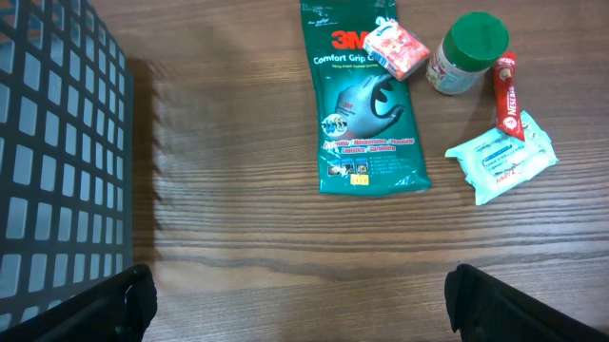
In image coordinates, must the jar at column 474, row 43 move up or down to reach the red packet at column 508, row 108?
down
With the jar at column 474, row 43 as the goal, is the required motion of the grey basket at column 67, row 80 to the left or to the right in the image?
right
The red packet at column 508, row 108 stays put; if you carried the grey basket at column 67, row 80 there, would you move it right or left across the image?
right
Can you tell me if the jar at column 474, row 43 is too wide for a gripper that opens to 1 inch? Return a boolean.
True
